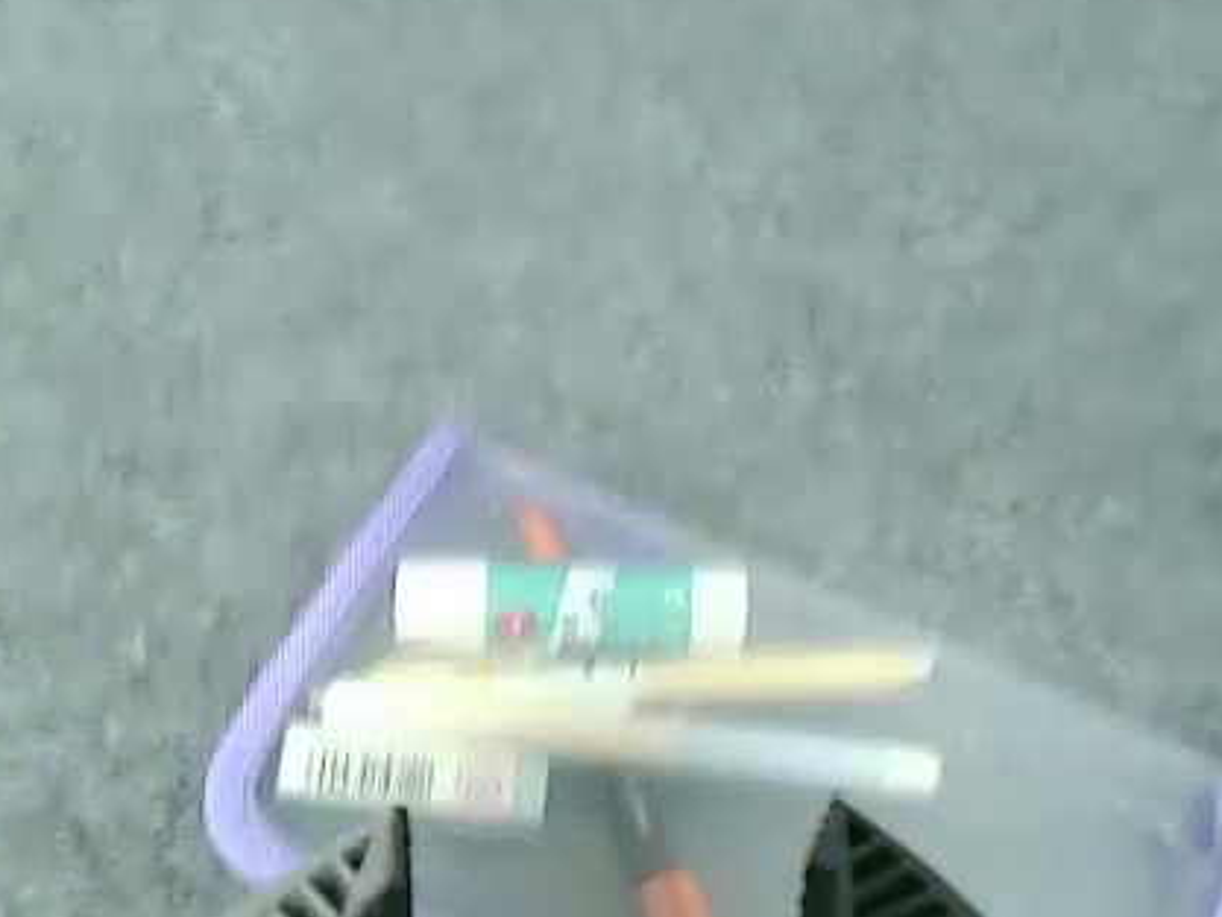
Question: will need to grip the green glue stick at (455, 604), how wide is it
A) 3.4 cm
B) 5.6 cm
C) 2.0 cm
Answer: C

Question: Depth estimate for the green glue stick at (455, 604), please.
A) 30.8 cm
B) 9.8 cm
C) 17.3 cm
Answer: A

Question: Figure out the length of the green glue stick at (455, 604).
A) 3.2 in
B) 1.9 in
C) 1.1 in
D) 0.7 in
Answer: A

